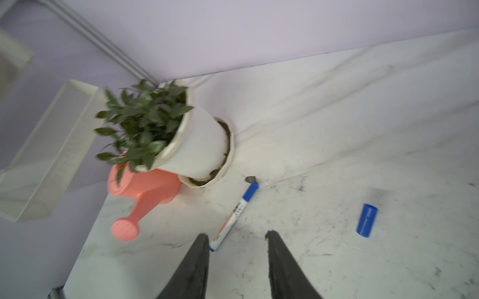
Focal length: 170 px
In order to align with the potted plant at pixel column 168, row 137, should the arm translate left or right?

left

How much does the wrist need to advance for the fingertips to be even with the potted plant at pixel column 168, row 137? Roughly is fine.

0.17 m

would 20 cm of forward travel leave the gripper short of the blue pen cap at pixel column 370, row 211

no

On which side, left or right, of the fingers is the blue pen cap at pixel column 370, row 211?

right

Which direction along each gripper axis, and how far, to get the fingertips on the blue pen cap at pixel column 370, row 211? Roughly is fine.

0.17 m right / 0.07 m down / 0.09 m forward

